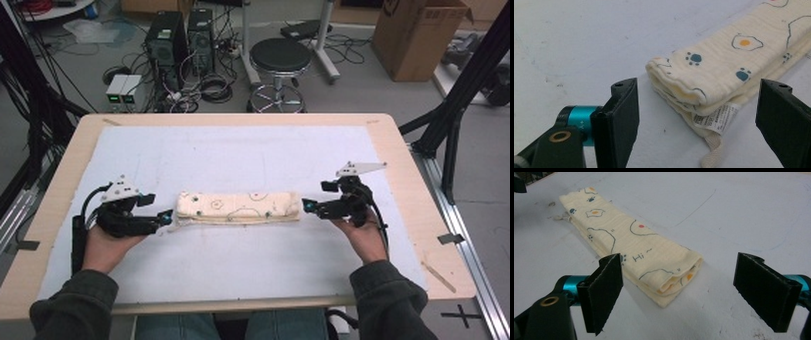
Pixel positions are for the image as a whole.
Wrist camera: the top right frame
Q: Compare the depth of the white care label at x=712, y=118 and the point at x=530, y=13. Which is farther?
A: point at x=530, y=13
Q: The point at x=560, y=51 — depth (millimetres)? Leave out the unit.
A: 228
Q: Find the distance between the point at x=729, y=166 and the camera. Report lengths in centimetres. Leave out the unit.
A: 15.4
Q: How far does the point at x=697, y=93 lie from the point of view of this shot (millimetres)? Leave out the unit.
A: 150
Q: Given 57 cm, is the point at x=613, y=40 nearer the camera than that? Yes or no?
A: yes
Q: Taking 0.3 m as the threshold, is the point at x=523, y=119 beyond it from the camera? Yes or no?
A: no
